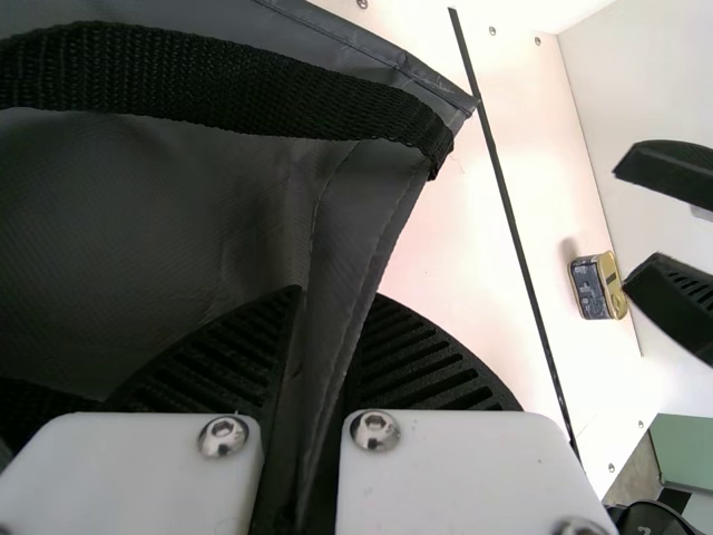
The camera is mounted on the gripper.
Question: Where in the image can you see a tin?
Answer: column 589, row 288

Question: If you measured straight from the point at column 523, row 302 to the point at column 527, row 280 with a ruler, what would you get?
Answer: The point at column 523, row 302 and the point at column 527, row 280 are 3.4 cm apart.

